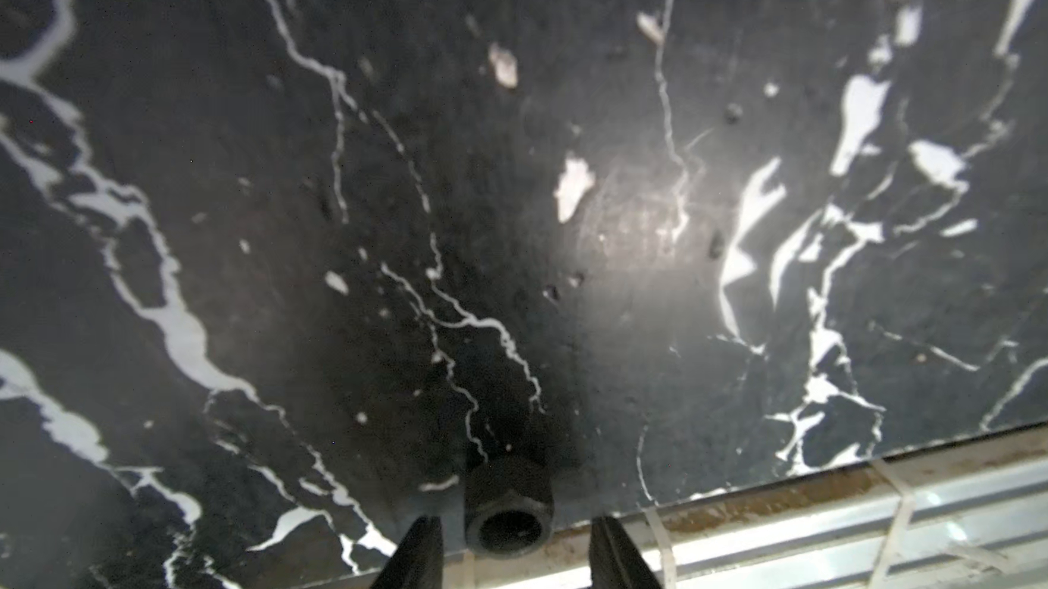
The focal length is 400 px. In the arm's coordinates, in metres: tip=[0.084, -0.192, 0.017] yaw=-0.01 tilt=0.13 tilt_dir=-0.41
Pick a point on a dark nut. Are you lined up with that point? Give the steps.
Dark nut: pixel (509, 507)
Going straight down, the gripper lands at: (519, 528)
Offset right in the image ≈ -0.003 m
Offset up in the image ≈ 0.011 m
Image right, in the arm's axes = (cos(yaw), sin(yaw)) = (cos(-0.01), sin(-0.01)) = (1.000, -0.010)
Image up, in the arm's axes = (-sin(yaw), cos(yaw)) = (0.010, 1.000)
Move = offset right × image right + offset up × image up = -0.003 × (1.000, -0.010) + 0.011 × (0.010, 1.000) = (-0.003, 0.011) m
New position = tip + move = (0.084, -0.192) + (-0.003, 0.011) = (0.081, -0.181) m
Length of the move = √((-0.003)² + 0.011²) = 0.011 m
Lined up (within 0.02 m)? 0.011 < 0.02, so yes
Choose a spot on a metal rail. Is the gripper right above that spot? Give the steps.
Metal rail: pixel (826, 520)
Going straight down, the gripper lands at: (519, 528)
Offset right in the image ≈ 0.096 m
Offset up in the image ≈ -0.022 m (measured in the arm's xy plane; from this camera angle, the point appears above the landing spot)
Image right, in the arm's axes = (cos(yaw), sin(yaw)) = (cos(-0.01), sin(-0.01)) = (1.000, -0.010)
Image up, in the arm's axes = (-sin(yaw), cos(yaw)) = (0.010, 1.000)
Move = offset right × image right + offset up × image up = 0.096 × (1.000, -0.010) + (-0.022) × (0.010, 1.000) = (0.096, -0.023) m
New position = tip + move = (0.084, -0.192) + (0.096, -0.023) = (0.180, -0.215) m
Length of the move = √(0.096² + (-0.023)²) = 0.099 m
Lined up (within 0.02 m)? 0.099 ≥ 0.02, so no
